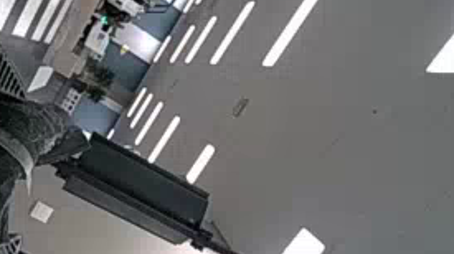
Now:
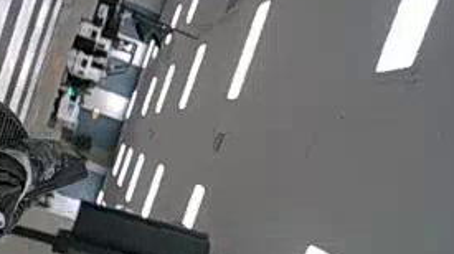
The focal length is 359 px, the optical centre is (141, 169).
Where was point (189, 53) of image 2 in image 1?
[234, 8]
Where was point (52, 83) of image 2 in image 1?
[86, 7]
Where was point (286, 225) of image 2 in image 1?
[285, 203]
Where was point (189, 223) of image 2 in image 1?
[192, 179]
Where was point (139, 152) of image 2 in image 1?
[158, 99]
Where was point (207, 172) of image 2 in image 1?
[221, 134]
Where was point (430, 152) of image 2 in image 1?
[452, 166]
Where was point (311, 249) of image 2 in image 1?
[303, 232]
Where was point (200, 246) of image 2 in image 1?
[198, 203]
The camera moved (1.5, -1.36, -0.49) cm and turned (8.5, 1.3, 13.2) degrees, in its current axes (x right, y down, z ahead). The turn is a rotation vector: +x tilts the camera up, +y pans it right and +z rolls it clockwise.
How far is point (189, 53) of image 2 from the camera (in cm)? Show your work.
Match in image 1: (234, 8)
Lens distortion: small
With the camera's turn undone = (234, 8) rotated by (-8.5, -1.3, -13.2) degrees = (190, 54)
Shift in x = 190 - 189 = 1 px, too small to triangulate
Depth by eye ~ 698.3 cm
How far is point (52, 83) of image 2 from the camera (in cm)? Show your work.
Match in image 1: (86, 7)
Lens distortion: small
With the camera's turn undone = (86, 7) rotated by (-8.5, -1.3, -13.2) degrees = (53, 83)
Shift in x = 53 - 52 = 1 px, too small to triangulate
Depth by eye ~ 661.4 cm
